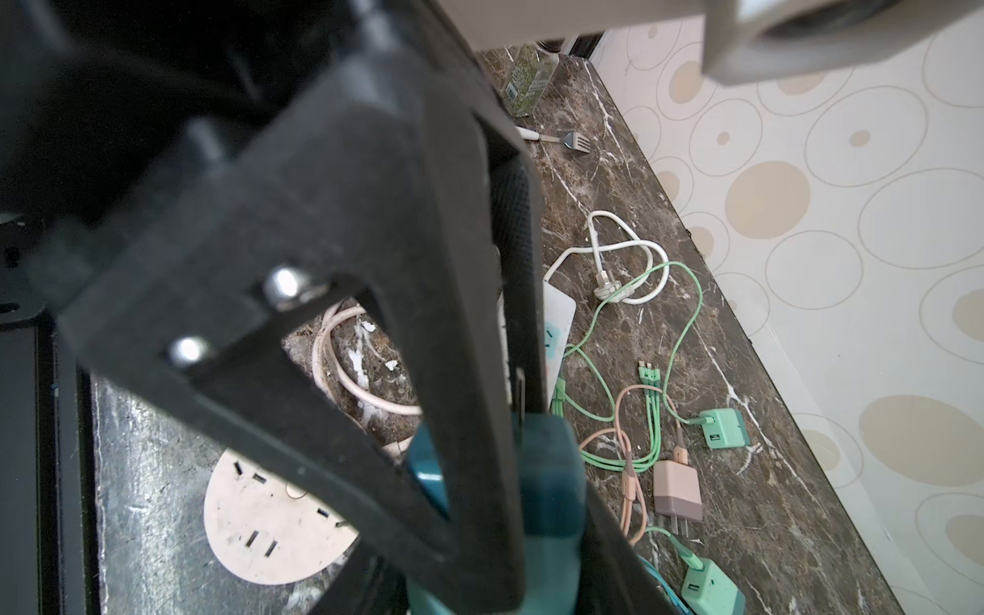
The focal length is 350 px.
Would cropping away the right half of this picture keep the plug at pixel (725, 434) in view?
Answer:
no
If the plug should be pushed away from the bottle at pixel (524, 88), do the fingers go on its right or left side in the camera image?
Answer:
left
